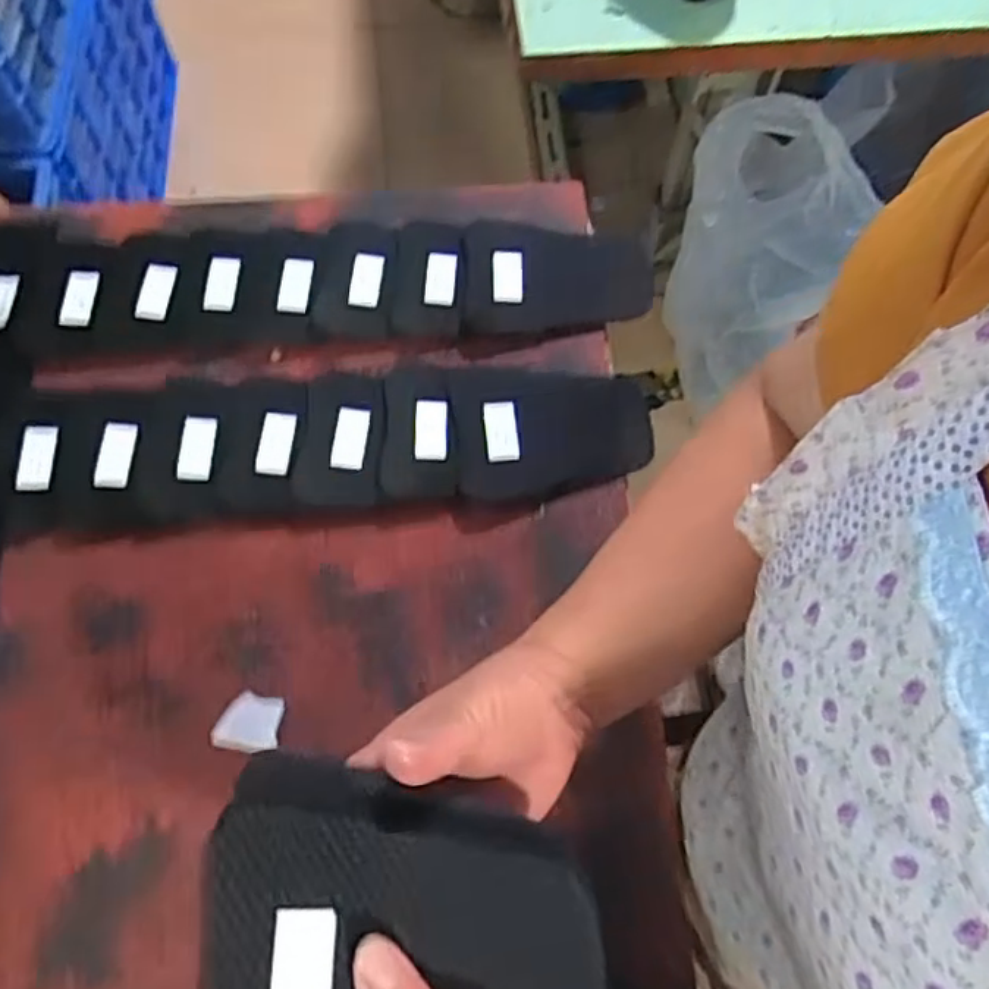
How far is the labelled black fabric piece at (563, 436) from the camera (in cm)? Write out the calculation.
Edge pixels: (454, 436), (653, 436)
True span ≈ 13.9 cm
Span in the image = 653 − 454 = 199 px
Focal length ≈ 860 px
Depth = focal length × true span / span in the image = 860 × 13.9 / 199 = 60.1 cm
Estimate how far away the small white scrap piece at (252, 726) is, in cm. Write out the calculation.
Edge pixels: (215, 723), (281, 723)
True span ≈ 4.0 cm
Span in the image = 281 − 215 = 66 px
Depth = focal length × true span / span in the image = 860 × 4.0 / 66 = 52.1 cm
